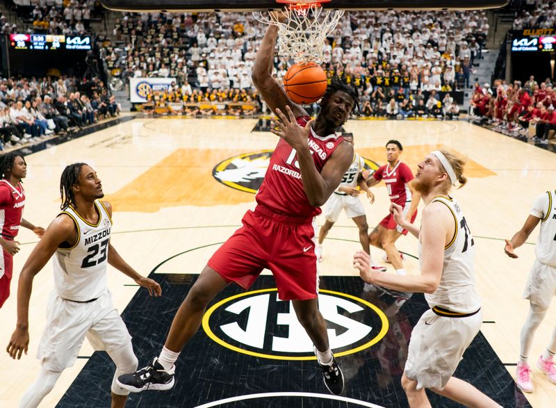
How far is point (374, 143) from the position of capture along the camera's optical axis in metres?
16.3

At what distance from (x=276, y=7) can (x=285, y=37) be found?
0.28 metres

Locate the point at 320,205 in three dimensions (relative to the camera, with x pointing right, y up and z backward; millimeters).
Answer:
(258, -9, -3369)

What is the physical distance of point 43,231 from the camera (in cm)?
437

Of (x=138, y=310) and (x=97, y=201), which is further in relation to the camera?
(x=138, y=310)

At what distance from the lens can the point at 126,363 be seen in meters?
3.53

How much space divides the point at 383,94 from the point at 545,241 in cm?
2146

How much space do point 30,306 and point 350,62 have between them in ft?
71.2

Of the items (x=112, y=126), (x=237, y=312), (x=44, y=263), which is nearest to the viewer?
(x=44, y=263)

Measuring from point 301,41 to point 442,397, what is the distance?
3.65 meters

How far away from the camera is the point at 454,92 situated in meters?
25.1

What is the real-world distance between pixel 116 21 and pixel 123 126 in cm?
1233

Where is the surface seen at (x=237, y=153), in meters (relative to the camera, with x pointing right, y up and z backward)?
(-1.08, 1.33, -14.60)

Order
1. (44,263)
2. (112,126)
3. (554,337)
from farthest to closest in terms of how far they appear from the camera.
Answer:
(112,126) > (554,337) > (44,263)

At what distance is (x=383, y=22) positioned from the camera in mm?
28453

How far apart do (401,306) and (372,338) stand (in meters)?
0.80

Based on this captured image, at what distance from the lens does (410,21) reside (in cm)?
2830

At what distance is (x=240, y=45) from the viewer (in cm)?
2658

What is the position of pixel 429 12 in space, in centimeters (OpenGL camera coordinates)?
(801, 1008, -2894)

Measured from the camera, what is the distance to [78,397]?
4047 millimetres

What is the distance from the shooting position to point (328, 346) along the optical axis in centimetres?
396

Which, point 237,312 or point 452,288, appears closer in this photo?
point 452,288

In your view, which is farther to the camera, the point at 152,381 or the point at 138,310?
the point at 138,310
